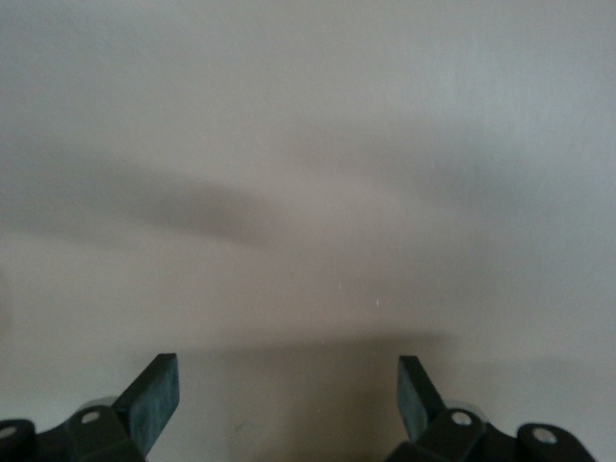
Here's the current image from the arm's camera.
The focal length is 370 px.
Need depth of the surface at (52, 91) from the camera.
8.9 inches.
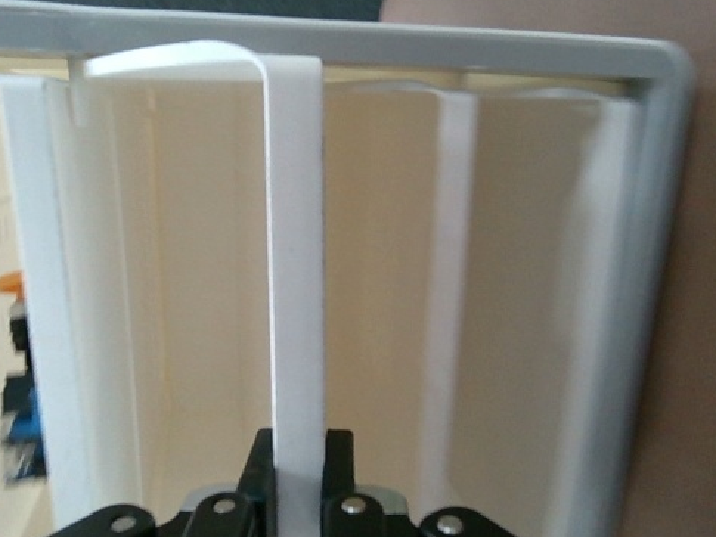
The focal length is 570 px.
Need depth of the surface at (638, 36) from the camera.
9.5 inches.
